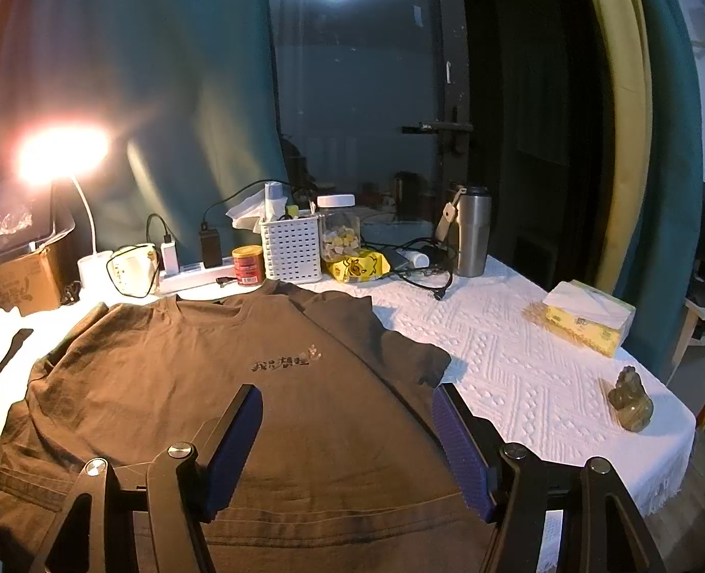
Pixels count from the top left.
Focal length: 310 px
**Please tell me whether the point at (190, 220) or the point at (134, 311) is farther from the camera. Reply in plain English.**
It would be the point at (190, 220).

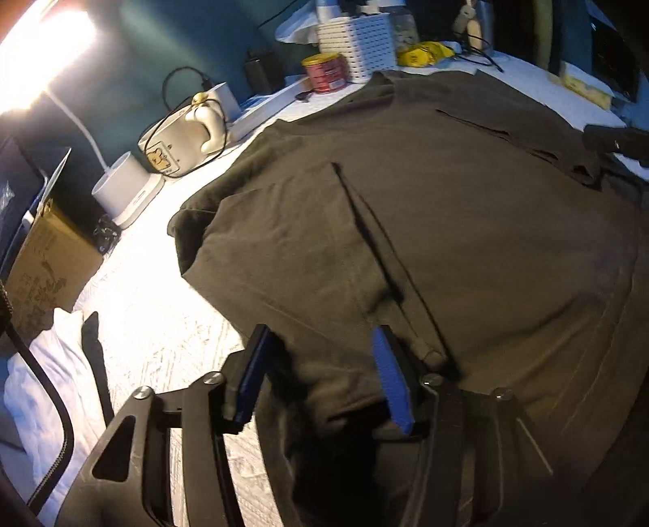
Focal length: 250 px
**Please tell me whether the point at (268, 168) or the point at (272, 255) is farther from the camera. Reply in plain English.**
It would be the point at (268, 168).

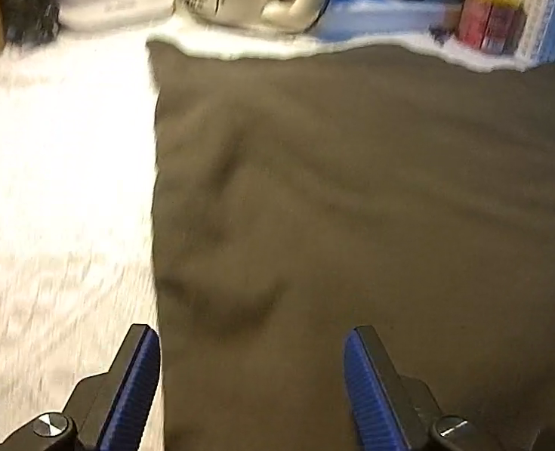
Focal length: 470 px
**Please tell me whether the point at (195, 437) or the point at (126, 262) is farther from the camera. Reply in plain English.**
It would be the point at (126, 262).

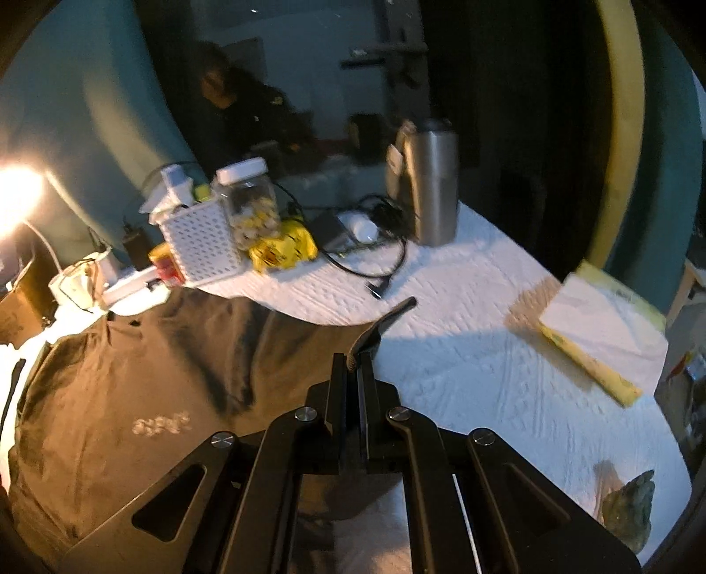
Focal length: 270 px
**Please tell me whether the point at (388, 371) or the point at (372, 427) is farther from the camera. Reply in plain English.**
It would be the point at (388, 371).

